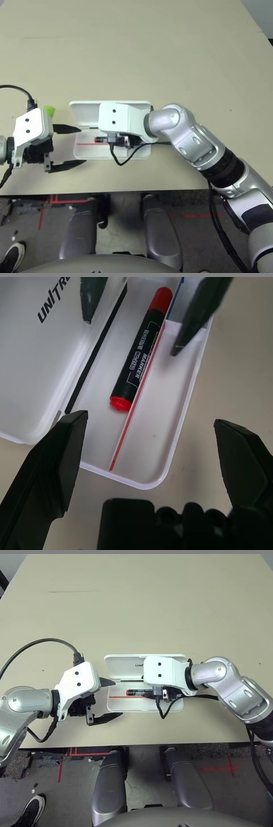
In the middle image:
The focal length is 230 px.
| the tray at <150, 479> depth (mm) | 159 |
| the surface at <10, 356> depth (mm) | 126 |
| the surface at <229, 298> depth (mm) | 216 |
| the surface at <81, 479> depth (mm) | 163 |
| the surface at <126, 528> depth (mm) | 59 |
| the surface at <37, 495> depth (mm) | 70 |
